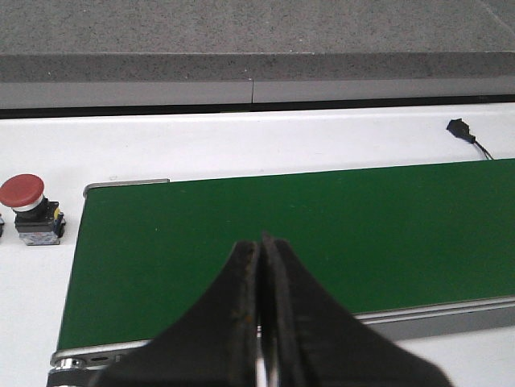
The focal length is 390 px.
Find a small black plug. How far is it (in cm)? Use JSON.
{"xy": [456, 126], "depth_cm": 55.9}
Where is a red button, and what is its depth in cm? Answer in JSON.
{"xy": [22, 189], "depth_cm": 36.5}
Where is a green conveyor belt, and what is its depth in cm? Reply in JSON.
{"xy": [397, 237], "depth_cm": 35.6}
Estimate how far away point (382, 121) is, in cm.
57.4
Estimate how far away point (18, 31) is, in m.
0.502
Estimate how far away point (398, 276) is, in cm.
33.1
